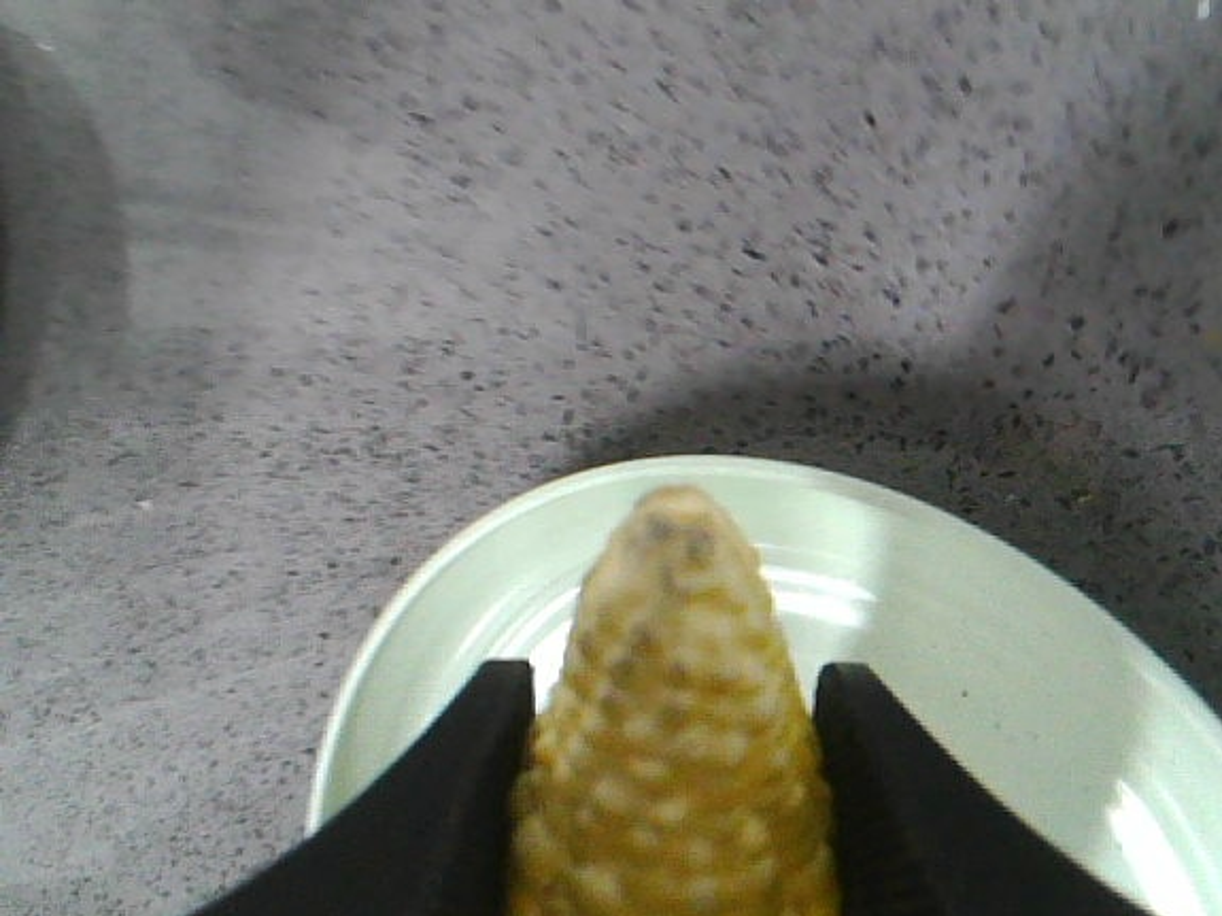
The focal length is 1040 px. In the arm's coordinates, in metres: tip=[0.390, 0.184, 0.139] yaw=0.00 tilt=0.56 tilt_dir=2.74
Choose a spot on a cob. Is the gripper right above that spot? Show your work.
Cob: at (672, 872)
Spot straight below the gripper: (856, 605)
Error right in the picture ≈ 0.016 m (as if seen from straight overhead; perspective puts the point's pixel left of the landing spot)
Error up in the picture ≈ 0.002 m
Picture right, in the arm's axes = (cos(yaw), sin(yaw)) = (cos(0.00), sin(0.00)) = (1.000, 0.000)
Picture up, in the arm's axes = (-sin(yaw), cos(yaw)) = (0.000, 1.000)
Move = error right × picture right + error up × picture up = 0.016 × (1.000, 0.000) + 0.002 × (0.000, 1.000) = (0.016, 0.002) m
Target = tip + move = (0.390, 0.184) + (0.016, 0.002) = (0.406, 0.186) m
Distance to move = √(0.016² + 0.002²) = 0.016 m
Lined up (within 0.02 m)? 0.016 < 0.02, so yes
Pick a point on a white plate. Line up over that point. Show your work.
White plate: at (1059, 710)
Spot straight below the gripper: (856, 605)
Error right in the picture ≈ 0.033 m
Error up in the picture ≈ -0.011 m
Picture right, in the arm's axes = (cos(yaw), sin(yaw)) = (cos(0.00), sin(0.00)) = (1.000, 0.000)
Picture up, in the arm's axes = (-sin(yaw), cos(yaw)) = (0.000, 1.000)
Move = error right × picture right + error up × picture up = 0.033 × (1.000, 0.000) + (-0.011) × (0.000, 1.000) = (0.033, -0.011) m
Target = tip + move = (0.390, 0.184) + (0.033, -0.011) = (0.423, 0.173) m
Distance to move = √(0.033² + (-0.011)²) = 0.035 m
Lined up before moving (within 0.02 m)? 0.035 ≥ 0.02, so no
